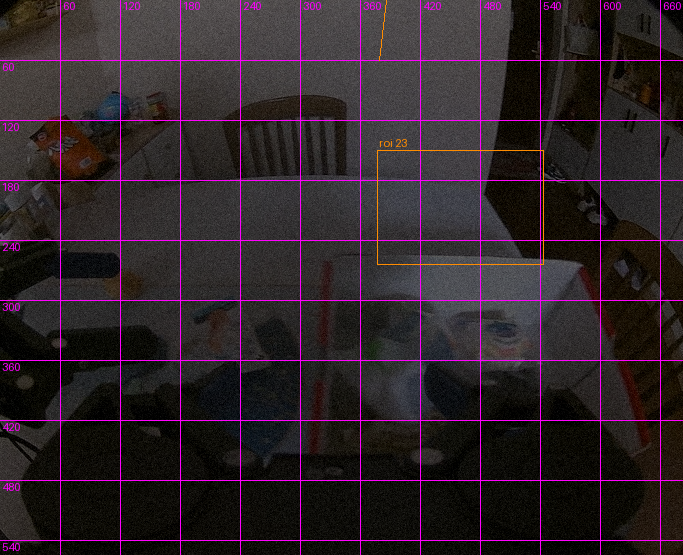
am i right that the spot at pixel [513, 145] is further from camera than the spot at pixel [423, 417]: yes
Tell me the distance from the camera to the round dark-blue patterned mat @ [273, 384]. roughly 31.1 cm
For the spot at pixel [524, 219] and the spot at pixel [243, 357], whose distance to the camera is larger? the spot at pixel [524, 219]
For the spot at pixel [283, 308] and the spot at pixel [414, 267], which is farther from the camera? the spot at pixel [283, 308]
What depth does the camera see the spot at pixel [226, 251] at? roughly 44.7 cm
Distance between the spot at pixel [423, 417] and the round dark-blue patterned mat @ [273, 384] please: roughly 15.5 cm
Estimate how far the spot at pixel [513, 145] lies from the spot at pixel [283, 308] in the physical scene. roughly 270.6 cm
